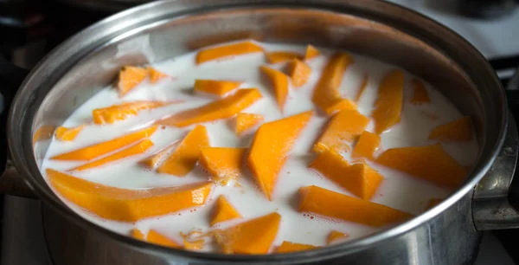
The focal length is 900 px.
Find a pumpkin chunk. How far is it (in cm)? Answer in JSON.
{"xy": [127, 198], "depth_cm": 45.2}
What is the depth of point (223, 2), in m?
0.559
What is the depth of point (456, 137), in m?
0.502
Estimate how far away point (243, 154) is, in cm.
48.4
